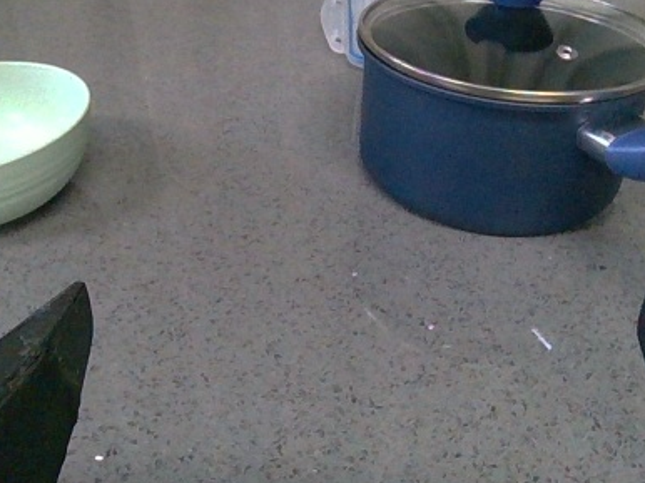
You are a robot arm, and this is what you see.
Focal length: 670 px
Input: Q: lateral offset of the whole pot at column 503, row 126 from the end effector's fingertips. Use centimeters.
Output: right: 9.1
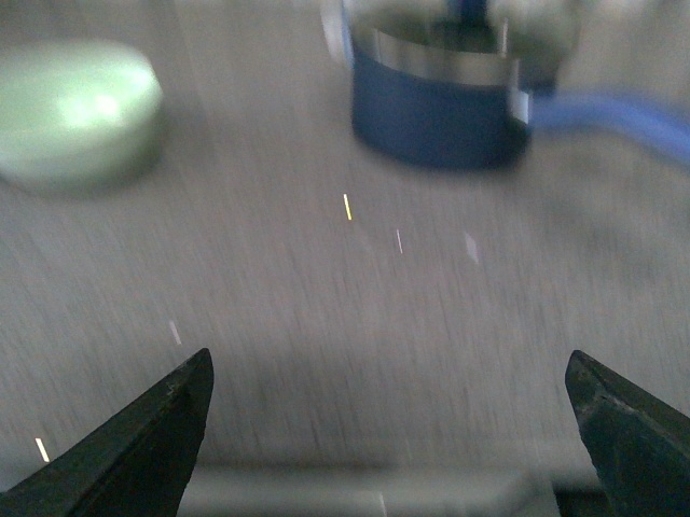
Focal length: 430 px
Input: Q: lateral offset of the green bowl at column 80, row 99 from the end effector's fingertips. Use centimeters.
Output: left: 23.3
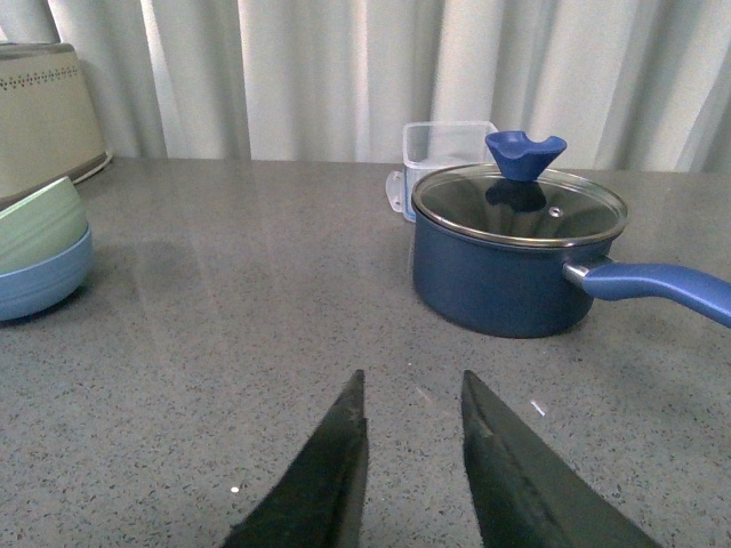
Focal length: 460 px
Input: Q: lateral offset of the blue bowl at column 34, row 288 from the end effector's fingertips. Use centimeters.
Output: left: 27.3
